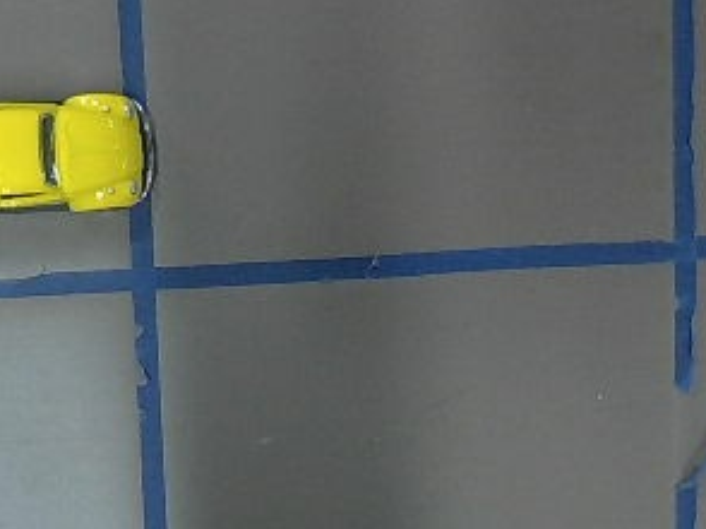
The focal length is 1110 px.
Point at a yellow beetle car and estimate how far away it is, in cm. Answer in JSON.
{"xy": [80, 155], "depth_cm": 44.6}
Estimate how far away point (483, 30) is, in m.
0.480
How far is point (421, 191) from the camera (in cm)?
48.6
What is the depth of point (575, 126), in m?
0.486
